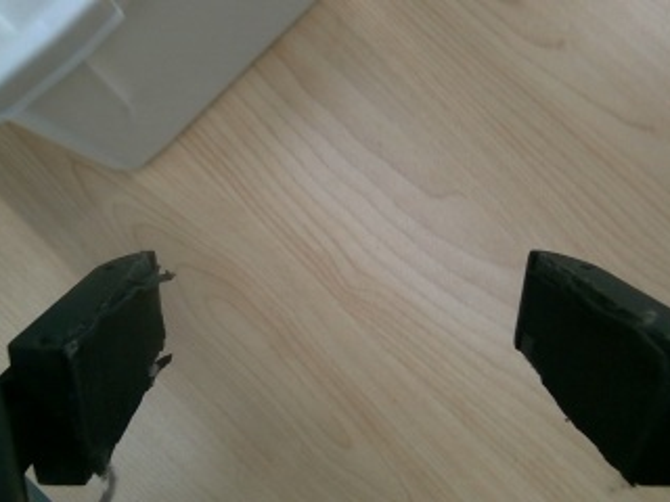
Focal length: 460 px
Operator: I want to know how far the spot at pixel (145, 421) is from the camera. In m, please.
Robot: About 0.22 metres from the camera.
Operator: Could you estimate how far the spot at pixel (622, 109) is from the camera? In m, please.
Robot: The camera is 0.25 metres from the spot at pixel (622, 109).
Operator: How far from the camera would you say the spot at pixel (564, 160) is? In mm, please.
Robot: Roughly 242 millimetres from the viewpoint.
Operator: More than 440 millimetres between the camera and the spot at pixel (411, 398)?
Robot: no
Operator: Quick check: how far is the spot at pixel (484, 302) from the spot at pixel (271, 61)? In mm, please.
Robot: They're about 164 millimetres apart.
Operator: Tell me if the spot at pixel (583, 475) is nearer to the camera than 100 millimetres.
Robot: no
